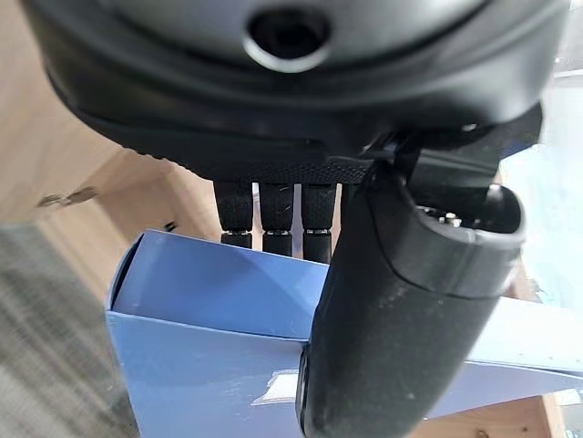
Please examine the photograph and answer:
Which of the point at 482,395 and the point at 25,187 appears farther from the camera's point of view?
the point at 25,187

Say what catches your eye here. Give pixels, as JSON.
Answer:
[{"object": "folder", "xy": [199, 302]}]

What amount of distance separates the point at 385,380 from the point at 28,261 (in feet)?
2.224

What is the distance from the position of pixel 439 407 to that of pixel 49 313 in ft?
2.123

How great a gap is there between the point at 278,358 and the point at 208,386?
1.93 inches

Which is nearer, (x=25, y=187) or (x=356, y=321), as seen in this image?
(x=356, y=321)

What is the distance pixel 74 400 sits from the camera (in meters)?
0.492

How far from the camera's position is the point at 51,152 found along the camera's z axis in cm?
31.5

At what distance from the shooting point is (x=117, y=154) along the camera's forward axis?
0.410 meters

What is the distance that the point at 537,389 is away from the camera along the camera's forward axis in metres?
0.143

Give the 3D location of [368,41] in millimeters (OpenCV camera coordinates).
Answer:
(10, -30, 45)

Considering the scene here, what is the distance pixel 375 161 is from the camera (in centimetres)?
6.4

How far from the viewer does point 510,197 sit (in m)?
0.061

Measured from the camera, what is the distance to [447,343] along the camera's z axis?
0.062 m

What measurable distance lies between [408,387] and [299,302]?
0.164ft

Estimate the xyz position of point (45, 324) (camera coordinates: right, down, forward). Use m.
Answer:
(-0.467, 0.169, 0.494)

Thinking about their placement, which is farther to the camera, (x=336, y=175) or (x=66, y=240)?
(x=66, y=240)

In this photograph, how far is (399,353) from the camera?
0.065 m
